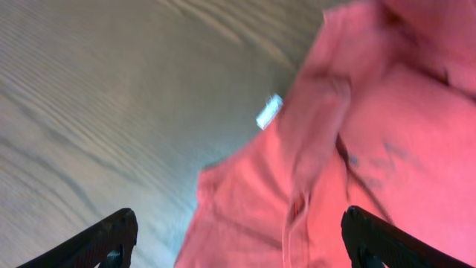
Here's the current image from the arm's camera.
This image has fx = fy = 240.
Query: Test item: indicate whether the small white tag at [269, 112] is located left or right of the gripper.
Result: right
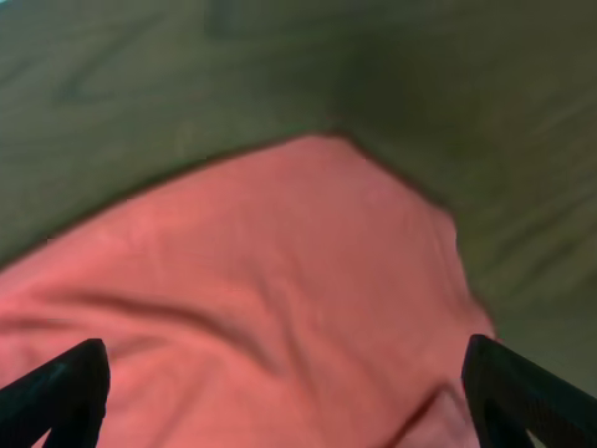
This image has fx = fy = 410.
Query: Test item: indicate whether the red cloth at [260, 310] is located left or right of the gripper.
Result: left
